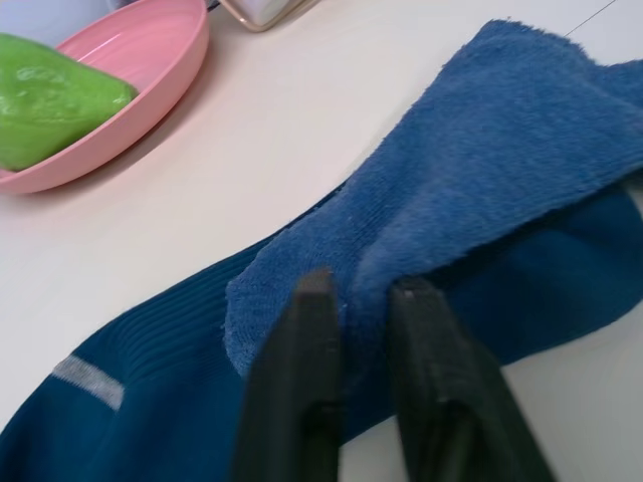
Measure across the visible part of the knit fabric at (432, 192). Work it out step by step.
Physical span ≈ 15.2 cm
Opposite edges: (226, 347), (602, 66)
Span in pixels = sqrt((602 - 226)^2 + (347 - 66)^2) = 469 px
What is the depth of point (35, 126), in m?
0.204
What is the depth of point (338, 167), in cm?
17.1
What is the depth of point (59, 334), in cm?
17.4
